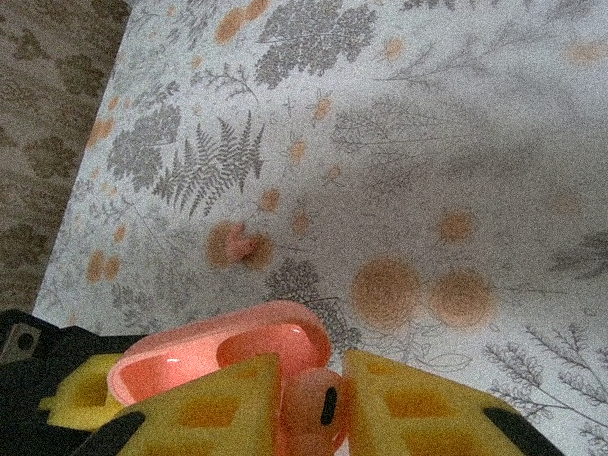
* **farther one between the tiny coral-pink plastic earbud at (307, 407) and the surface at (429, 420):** The tiny coral-pink plastic earbud at (307, 407)
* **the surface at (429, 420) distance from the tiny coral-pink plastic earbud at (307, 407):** 30 millimetres
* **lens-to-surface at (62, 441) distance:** 118 millimetres
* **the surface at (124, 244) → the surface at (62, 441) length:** 309 millimetres
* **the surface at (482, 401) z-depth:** 65 millimetres
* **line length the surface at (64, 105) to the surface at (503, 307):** 665 millimetres
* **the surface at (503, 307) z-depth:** 172 millimetres
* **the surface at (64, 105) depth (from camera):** 578 millimetres
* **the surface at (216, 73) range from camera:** 376 millimetres
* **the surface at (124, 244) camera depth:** 398 millimetres
